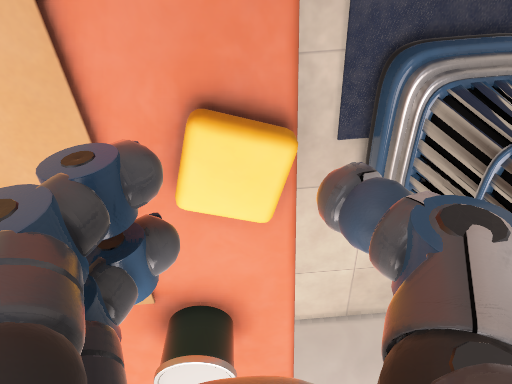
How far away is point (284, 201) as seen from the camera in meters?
0.352

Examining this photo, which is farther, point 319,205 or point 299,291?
point 299,291

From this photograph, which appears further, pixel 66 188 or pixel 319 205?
pixel 319 205

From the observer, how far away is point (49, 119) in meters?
0.273

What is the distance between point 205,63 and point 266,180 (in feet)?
0.367

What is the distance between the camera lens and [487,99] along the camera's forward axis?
783mm

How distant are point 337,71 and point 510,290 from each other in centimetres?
106.1

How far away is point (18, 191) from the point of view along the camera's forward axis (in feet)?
0.245

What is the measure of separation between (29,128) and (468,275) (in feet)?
1.071

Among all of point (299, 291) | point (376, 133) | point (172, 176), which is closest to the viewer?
point (172, 176)

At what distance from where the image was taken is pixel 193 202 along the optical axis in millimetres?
303

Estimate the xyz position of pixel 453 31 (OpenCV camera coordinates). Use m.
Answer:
(0.589, -0.479, 0.961)

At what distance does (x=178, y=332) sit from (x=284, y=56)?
1.161ft

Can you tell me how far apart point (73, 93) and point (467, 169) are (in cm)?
84.3

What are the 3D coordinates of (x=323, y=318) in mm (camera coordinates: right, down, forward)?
(371, 696, 1771)

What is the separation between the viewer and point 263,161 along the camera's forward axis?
282 millimetres

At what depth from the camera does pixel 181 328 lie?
42.1 centimetres

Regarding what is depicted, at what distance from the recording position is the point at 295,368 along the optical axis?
156.2 cm

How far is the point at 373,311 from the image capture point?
176.8 centimetres

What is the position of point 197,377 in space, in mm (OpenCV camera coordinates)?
(-73, 230, 400)

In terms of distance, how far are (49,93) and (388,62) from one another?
95.2 cm

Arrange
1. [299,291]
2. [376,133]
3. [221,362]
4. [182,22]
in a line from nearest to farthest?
[182,22] < [221,362] < [376,133] < [299,291]

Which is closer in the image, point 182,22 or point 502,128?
point 182,22
